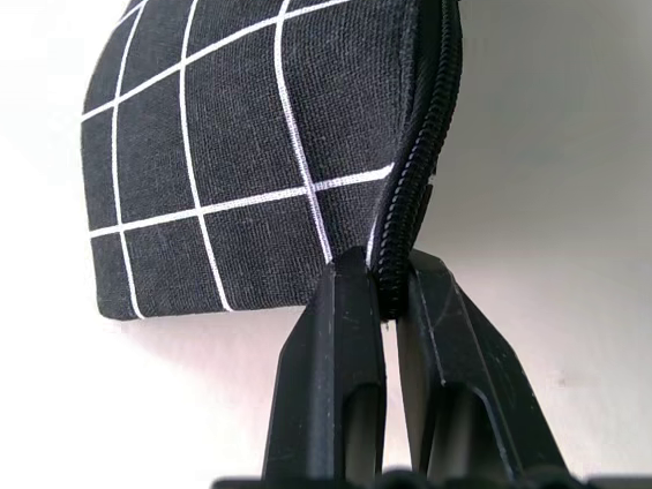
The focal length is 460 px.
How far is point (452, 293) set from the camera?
75 mm

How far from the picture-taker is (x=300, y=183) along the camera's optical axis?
0.117 m

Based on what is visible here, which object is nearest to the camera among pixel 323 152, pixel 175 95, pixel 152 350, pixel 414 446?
pixel 414 446

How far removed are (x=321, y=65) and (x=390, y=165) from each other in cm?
3.2

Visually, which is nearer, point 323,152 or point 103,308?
point 323,152

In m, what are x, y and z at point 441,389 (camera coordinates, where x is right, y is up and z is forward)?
(0.016, -0.020, 0.061)

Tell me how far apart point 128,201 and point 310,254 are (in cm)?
8.1

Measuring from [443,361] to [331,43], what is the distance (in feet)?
0.266

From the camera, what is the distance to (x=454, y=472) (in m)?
0.063

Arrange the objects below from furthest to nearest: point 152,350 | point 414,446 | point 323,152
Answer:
point 152,350
point 323,152
point 414,446

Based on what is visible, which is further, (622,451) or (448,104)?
(622,451)

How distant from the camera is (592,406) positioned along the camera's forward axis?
0.462 feet

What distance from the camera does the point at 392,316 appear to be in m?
0.084

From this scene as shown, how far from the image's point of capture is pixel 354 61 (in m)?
0.106

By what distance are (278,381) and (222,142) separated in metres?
0.086

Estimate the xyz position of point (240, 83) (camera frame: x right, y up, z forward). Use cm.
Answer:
(-2.4, 4.5, 12.7)

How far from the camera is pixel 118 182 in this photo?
0.166 metres

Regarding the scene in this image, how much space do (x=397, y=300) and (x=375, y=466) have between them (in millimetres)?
28

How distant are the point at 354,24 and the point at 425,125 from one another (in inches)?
1.39

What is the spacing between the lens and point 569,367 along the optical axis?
5.66 inches

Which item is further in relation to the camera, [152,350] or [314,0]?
[152,350]

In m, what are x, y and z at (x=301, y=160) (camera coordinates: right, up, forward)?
(-0.006, 0.021, 0.116)

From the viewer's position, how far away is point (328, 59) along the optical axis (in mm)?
110
